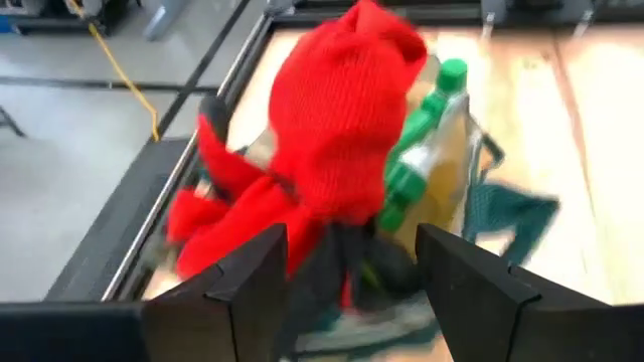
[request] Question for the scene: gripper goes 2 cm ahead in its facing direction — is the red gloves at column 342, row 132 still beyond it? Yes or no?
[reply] No
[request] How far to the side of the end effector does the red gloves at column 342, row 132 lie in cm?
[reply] 0.4 cm left
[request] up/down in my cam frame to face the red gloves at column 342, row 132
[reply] Up
